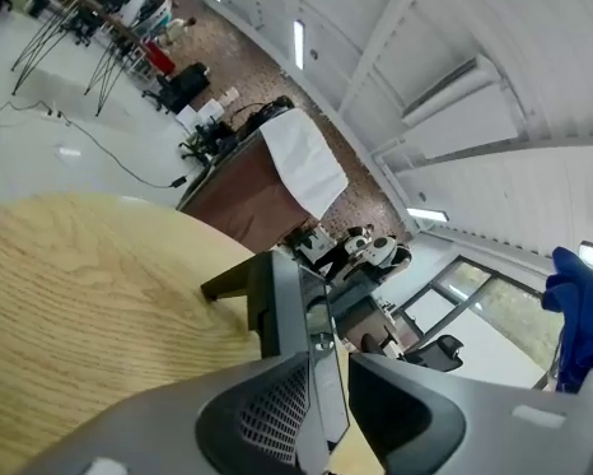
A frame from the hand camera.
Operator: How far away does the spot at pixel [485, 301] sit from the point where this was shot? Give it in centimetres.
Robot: Depth: 197 cm.
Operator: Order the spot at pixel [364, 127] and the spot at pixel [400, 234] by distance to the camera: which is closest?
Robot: The spot at pixel [364, 127].
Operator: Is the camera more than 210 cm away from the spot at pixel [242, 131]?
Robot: No.
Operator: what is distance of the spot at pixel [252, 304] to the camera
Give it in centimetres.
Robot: 15 cm, roughly.
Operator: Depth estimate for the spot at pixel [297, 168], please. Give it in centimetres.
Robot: Its depth is about 74 cm.
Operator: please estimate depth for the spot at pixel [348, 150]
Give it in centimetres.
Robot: The spot at pixel [348, 150] sits about 413 cm away.
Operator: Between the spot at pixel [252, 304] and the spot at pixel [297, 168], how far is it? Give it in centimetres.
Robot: Somewhere around 67 cm.
